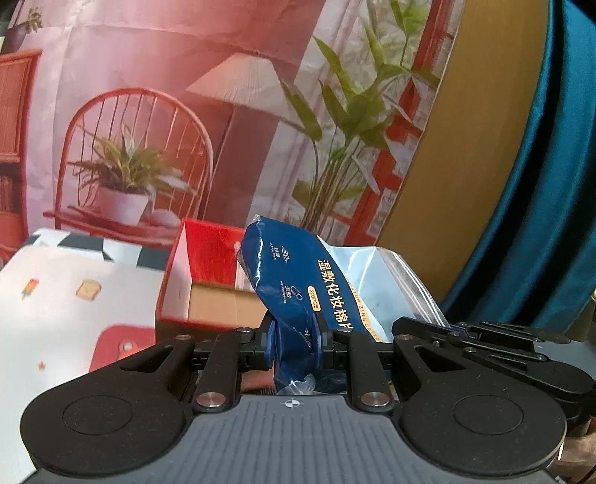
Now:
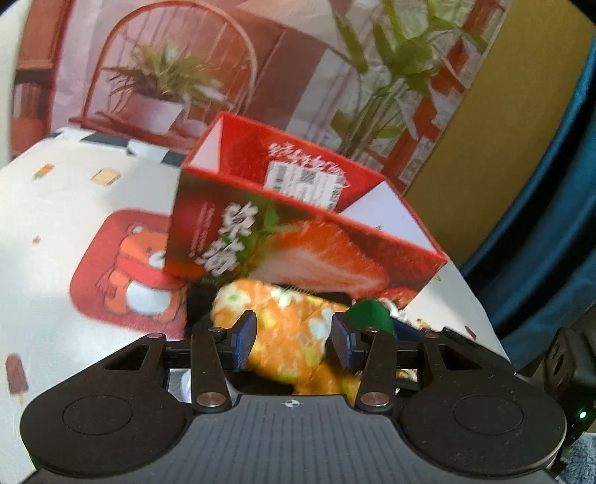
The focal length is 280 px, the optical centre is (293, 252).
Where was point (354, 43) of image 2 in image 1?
[305, 110]
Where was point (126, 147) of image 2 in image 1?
[101, 251]
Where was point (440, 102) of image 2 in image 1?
[398, 151]
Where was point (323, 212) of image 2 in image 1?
hidden
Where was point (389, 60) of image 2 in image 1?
[342, 121]
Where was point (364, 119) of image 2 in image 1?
[324, 185]
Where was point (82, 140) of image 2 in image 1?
[59, 245]
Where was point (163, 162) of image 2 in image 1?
[138, 264]
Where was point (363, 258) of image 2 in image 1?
hidden
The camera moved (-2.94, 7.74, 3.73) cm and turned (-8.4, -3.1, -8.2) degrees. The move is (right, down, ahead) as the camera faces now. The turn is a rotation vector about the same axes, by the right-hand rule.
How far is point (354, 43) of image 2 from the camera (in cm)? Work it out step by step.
In image 1: (305, 110)
Lens distortion: too large to triangulate
Depth ~ 50.6 cm
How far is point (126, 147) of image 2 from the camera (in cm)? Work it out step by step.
In image 1: (101, 251)
Lens distortion: too large to triangulate
Depth ~ 44.8 cm
